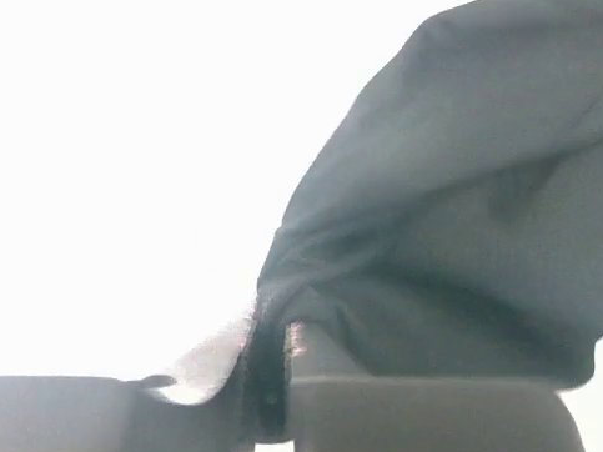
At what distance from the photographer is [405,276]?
6.62 inches

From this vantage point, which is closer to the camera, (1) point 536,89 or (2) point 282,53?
(1) point 536,89

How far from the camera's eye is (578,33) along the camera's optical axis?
182mm

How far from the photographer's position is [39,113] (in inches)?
9.30

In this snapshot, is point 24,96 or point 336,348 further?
point 24,96

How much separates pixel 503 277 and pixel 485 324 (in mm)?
18

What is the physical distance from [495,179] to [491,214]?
14 millimetres

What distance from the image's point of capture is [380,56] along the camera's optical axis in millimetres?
215

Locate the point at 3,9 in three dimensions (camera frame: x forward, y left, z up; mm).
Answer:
(231, 142, 103)

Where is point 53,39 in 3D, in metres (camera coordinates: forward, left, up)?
(0.231, 0.118, 0.089)

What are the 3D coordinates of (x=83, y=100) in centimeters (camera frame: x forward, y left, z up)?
(23.3, 10.5, 6.0)

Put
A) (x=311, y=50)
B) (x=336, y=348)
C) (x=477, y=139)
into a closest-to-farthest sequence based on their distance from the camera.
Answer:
1. (x=336, y=348)
2. (x=477, y=139)
3. (x=311, y=50)

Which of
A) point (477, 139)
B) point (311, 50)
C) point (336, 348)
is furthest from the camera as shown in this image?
point (311, 50)

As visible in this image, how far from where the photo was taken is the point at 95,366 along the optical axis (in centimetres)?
25.0

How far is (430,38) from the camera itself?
7.23 inches

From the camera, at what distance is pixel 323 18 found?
21.5cm

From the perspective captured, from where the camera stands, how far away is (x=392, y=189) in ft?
0.549

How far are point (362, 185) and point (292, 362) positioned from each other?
0.298 feet

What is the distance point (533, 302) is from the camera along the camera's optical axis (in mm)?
180

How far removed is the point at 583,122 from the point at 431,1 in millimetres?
81

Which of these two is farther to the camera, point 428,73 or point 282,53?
point 282,53

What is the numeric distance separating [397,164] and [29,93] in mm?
183

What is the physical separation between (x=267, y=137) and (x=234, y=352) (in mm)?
151
